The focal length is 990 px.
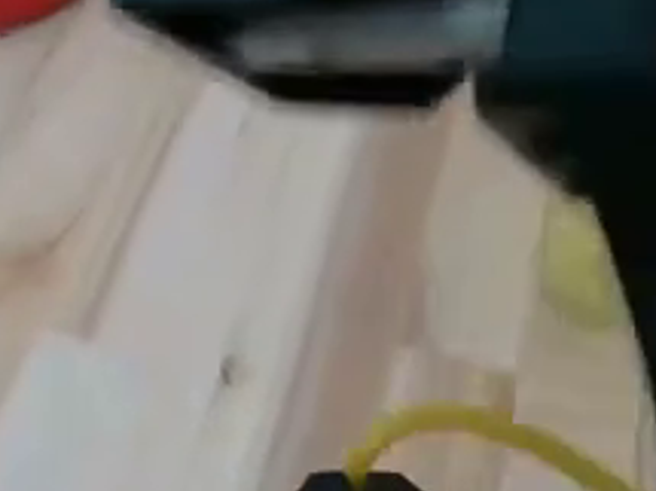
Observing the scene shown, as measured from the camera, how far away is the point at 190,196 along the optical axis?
1.333 ft

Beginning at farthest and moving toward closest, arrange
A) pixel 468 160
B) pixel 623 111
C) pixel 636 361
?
pixel 468 160
pixel 636 361
pixel 623 111

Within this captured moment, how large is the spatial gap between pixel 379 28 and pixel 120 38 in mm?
347

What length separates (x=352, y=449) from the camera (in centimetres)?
34.2

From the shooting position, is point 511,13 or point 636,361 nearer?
point 511,13

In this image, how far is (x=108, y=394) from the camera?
0.35 metres

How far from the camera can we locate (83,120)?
1.409ft

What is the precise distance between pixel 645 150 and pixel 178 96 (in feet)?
1.17

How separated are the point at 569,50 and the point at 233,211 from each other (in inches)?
12.04

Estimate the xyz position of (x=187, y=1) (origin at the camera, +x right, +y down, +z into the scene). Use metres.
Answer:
(-0.017, -0.029, 0.121)

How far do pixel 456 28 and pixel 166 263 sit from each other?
0.27 metres

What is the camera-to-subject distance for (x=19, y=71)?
44.5 centimetres

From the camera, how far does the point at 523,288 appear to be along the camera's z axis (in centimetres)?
38.8

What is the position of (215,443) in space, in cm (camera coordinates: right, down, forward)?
(-4.0, 7.0, 34.0)

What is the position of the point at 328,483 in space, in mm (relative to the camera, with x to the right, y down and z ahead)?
(0, 25, 102)

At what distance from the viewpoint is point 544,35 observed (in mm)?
106

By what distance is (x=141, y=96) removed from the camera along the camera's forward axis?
0.44 metres

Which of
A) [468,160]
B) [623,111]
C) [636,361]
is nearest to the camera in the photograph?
[623,111]

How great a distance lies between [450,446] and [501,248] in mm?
92

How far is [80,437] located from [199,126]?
0.502ft

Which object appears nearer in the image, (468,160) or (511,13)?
(511,13)

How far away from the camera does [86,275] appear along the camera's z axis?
14.97 inches
